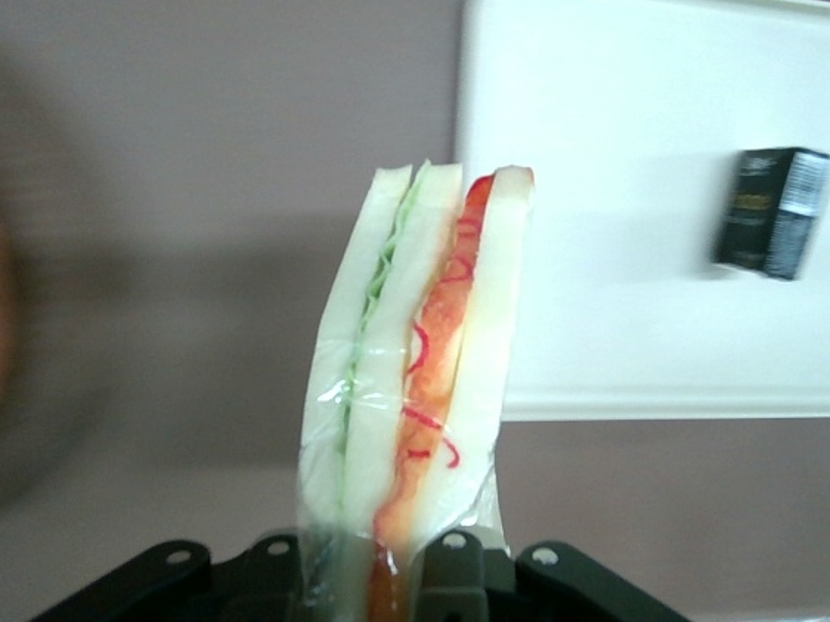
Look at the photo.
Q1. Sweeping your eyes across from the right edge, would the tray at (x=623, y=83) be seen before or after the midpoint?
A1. before

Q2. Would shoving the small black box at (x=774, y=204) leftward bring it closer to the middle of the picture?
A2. yes

